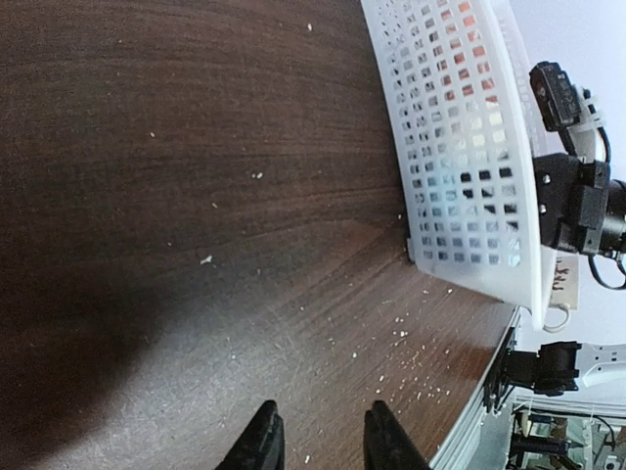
Input: Tell me how far into the scene point 504,96 sits, measured from the camera.
Output: 146 mm
Input: Given point 229,379 and point 449,440, return the one farther from the camera.
Output: Point 449,440
Input: Work out how far point 463,129 is from the camera's viewpoint.
Output: 183 mm
